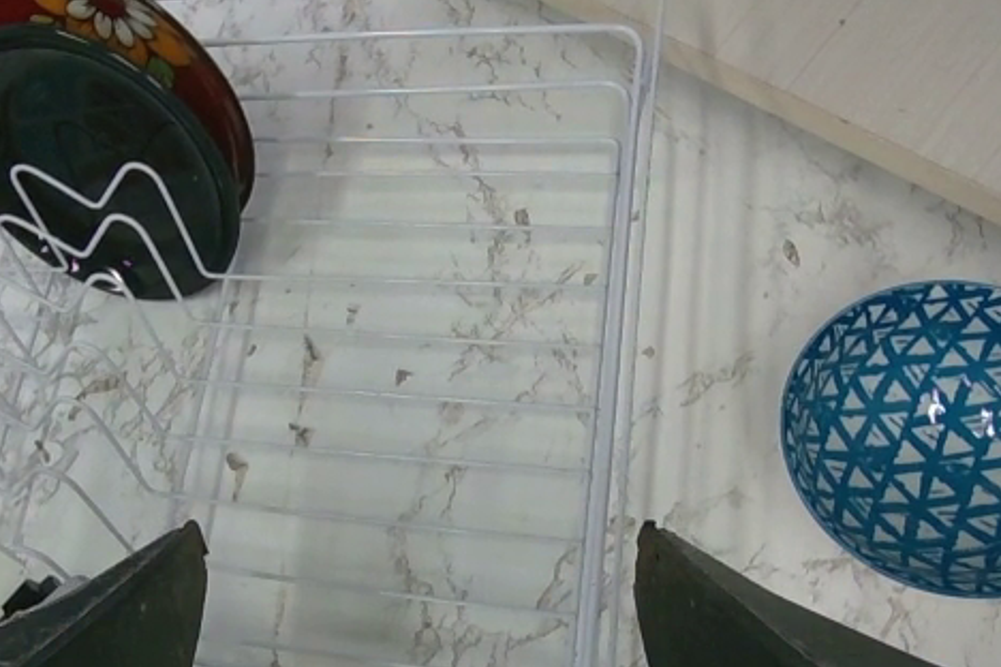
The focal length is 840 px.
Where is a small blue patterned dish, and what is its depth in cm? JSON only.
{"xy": [946, 432], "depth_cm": 33.6}
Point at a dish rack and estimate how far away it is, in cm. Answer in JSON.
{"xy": [621, 345], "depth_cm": 39.1}
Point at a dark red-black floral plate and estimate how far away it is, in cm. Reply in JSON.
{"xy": [112, 1], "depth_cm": 35.1}
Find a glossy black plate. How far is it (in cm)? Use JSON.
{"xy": [69, 144], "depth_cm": 37.6}
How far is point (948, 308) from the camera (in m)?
0.32
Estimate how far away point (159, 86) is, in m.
0.35
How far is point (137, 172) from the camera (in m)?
0.39
